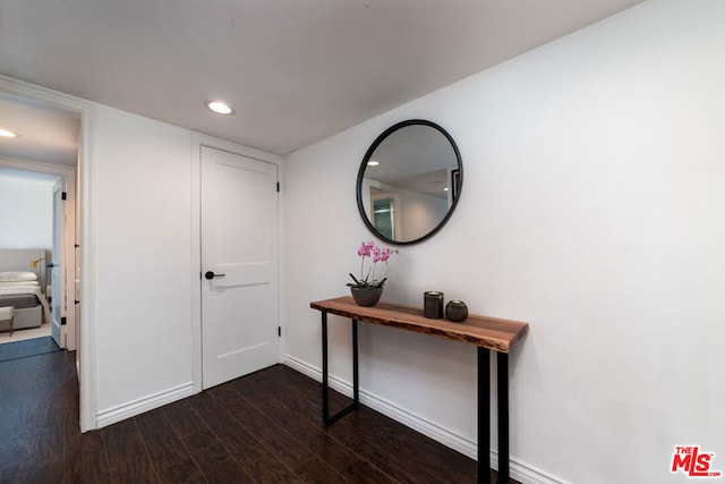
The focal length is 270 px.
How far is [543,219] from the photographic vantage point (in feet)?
4.37

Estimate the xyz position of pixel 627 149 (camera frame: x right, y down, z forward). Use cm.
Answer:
(111, -39, 113)

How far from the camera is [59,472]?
144 cm

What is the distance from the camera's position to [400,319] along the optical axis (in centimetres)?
147

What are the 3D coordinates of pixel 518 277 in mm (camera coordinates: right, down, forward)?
(807, 182, 1403)

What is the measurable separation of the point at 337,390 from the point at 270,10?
8.30 feet

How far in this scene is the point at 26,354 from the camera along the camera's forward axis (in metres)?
3.04

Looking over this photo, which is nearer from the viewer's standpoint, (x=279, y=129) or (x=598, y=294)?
(x=598, y=294)

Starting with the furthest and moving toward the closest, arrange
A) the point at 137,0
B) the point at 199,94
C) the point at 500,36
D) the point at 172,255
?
the point at 172,255 → the point at 199,94 → the point at 500,36 → the point at 137,0

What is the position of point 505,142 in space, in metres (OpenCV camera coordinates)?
(0.77, -0.54, 1.46)

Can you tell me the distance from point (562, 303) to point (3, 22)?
276 centimetres

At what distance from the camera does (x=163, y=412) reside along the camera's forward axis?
1.99m

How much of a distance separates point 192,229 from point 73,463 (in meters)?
1.54

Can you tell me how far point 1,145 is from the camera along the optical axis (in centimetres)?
264

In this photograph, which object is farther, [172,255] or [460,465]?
[172,255]

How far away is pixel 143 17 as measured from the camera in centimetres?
115

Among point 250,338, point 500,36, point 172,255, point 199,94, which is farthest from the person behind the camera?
point 250,338

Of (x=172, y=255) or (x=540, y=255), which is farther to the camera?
(x=172, y=255)

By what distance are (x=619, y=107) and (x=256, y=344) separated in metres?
3.06

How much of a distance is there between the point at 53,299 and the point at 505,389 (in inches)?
200

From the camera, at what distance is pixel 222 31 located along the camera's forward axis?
122 cm

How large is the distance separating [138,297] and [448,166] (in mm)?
2367

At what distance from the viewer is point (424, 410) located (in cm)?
175
